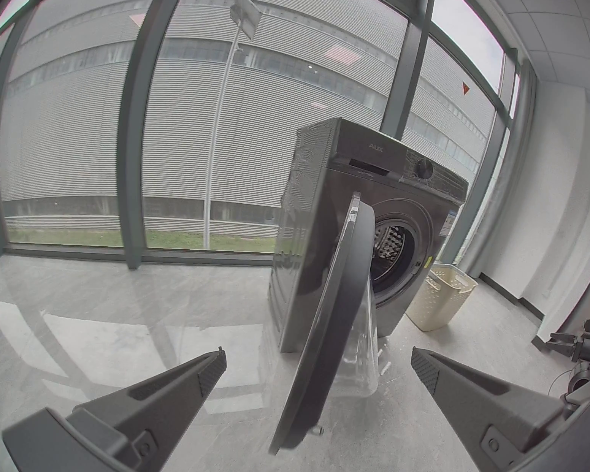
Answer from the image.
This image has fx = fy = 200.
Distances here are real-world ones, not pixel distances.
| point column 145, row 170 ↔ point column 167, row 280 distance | 24.5 inches |
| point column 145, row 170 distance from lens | 37.4 inches |
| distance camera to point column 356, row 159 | 17.2 inches |
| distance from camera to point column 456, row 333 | 37.4 inches |
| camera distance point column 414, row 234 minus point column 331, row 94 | -16.7 inches |
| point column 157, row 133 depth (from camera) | 35.1 inches |
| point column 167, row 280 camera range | 38.9 inches |
